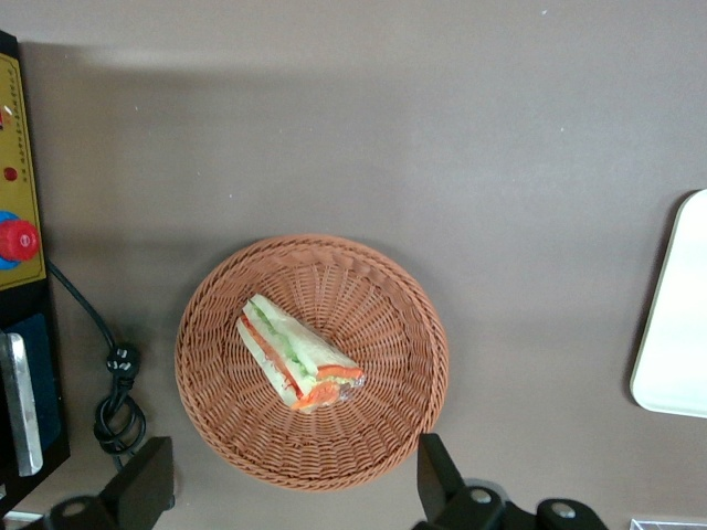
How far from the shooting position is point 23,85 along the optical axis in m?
0.47

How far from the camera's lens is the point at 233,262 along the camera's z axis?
1.450ft

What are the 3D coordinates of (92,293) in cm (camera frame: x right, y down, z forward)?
(-31.3, 2.7, 50.5)

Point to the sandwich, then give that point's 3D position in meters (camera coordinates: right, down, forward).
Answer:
[299, 356], at (-0.057, 0.085, 0.430)

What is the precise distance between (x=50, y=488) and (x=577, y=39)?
0.82 m

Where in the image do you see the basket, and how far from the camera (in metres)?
(331, 442), 0.491 metres

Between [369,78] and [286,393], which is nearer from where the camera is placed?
[286,393]

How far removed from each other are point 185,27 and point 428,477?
0.51 m

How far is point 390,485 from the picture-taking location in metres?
0.54

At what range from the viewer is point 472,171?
47.7cm

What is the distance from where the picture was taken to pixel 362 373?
0.48 m

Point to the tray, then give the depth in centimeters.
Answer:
[675, 332], 49.7 centimeters

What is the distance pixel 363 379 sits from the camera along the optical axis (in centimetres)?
48.8

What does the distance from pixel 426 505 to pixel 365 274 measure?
0.34 m

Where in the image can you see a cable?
(115, 385)

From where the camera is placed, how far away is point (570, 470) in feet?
1.74

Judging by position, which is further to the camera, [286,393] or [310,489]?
[310,489]

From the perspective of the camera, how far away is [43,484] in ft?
1.79

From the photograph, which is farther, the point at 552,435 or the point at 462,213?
the point at 552,435

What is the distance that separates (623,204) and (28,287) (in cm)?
66.0

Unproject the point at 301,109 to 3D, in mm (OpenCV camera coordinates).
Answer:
(-61, -177, 469)
